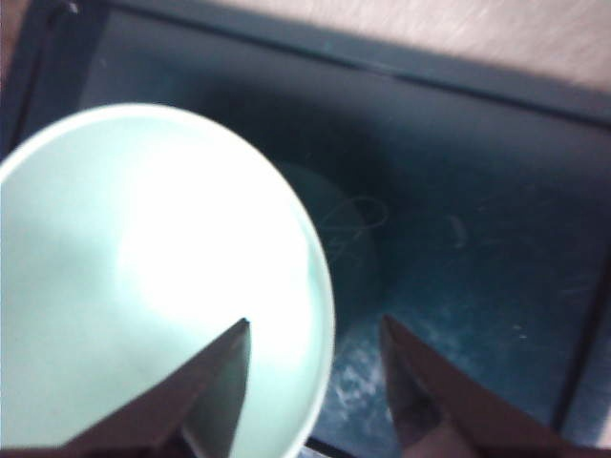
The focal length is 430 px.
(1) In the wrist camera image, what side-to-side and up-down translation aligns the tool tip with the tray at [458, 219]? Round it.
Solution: right 2 inches and up 1 inch
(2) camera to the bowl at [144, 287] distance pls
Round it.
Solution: 7 inches
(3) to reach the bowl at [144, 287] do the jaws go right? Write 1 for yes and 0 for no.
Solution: 0
